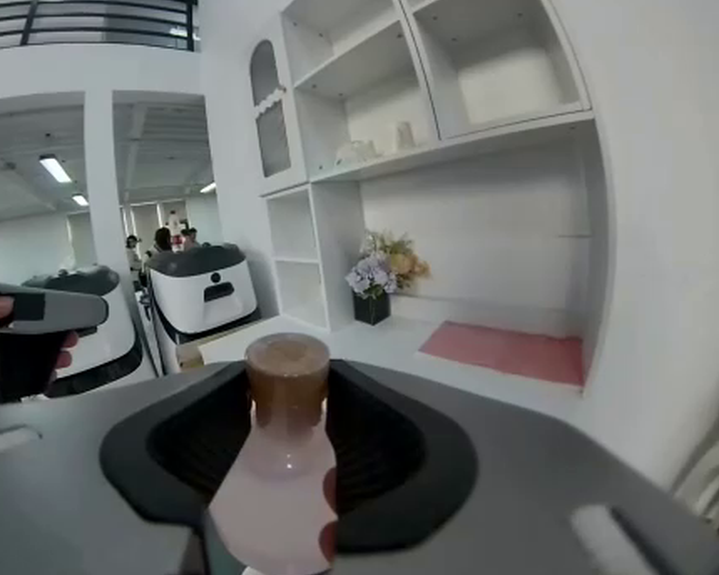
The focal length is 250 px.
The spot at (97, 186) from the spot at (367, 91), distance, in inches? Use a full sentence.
From the spot at (97, 186) to the spot at (367, 91) it is 69.7 inches.

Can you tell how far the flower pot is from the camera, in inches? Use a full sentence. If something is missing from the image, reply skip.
Seen from the camera, the flower pot lies at a depth of 29.6 inches.

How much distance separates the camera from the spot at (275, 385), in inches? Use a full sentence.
The spot at (275, 385) appears at a camera distance of 3.5 inches.

